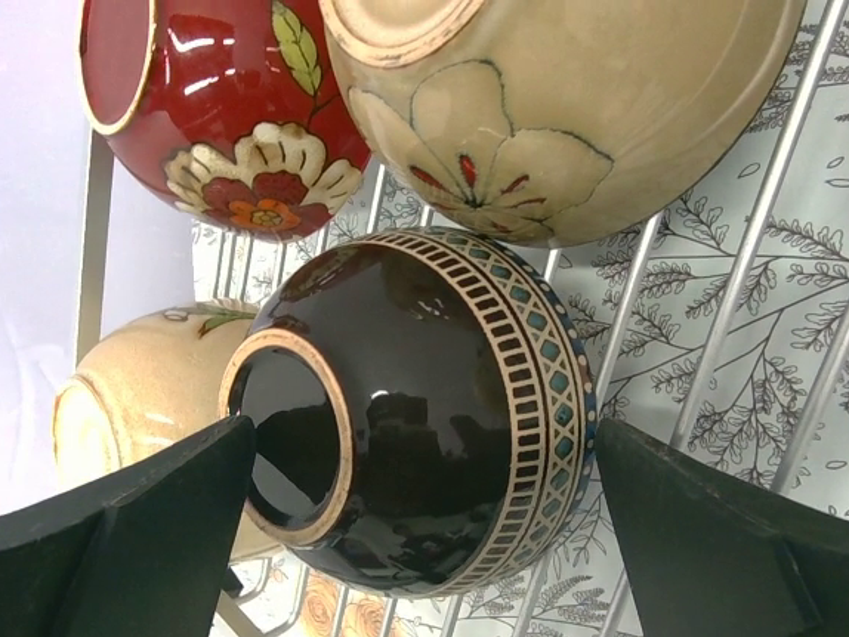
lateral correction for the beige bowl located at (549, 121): Right.
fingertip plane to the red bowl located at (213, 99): 3.2 in.
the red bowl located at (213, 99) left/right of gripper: Left.
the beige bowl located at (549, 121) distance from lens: 4.3 in.
